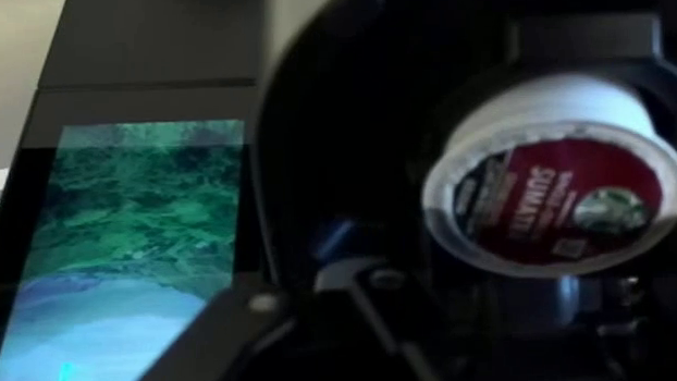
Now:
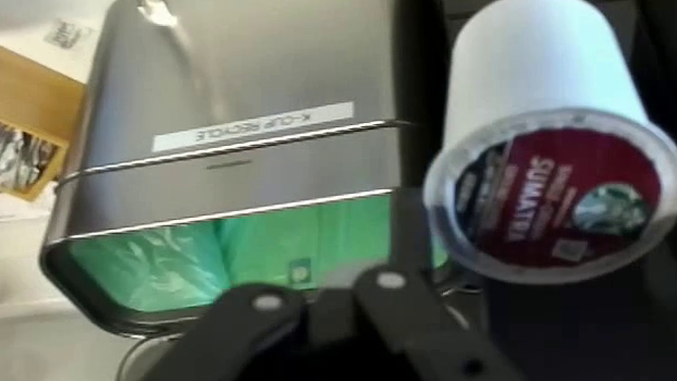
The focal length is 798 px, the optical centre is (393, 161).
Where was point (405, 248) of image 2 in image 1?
on the gripper
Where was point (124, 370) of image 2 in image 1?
out of view
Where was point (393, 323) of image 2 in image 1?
on the gripper
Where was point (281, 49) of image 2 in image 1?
out of view
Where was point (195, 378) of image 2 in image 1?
on the gripper
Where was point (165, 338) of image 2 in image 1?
out of view
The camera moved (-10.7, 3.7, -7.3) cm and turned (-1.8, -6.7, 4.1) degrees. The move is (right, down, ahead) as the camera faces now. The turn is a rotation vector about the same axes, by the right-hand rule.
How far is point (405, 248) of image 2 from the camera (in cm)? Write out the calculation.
Match in image 1: it moves with the camera, so can't triangulate
Estimated depth ≈ 13.8 cm
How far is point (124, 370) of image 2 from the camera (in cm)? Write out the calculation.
Match in image 1: out of view, so can't triangulate
Estimated depth ≈ 51.3 cm
